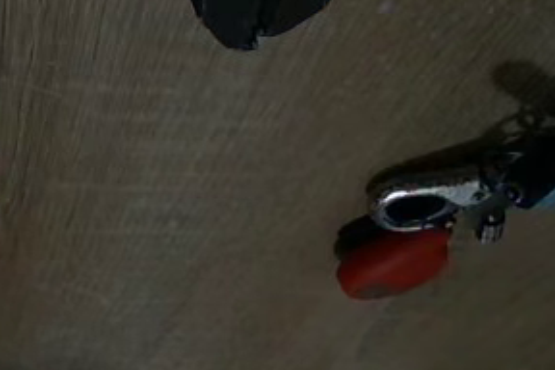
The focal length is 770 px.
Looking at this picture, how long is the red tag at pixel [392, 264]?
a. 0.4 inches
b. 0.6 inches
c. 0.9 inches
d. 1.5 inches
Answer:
d.
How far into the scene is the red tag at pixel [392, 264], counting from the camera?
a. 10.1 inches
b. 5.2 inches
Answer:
a.
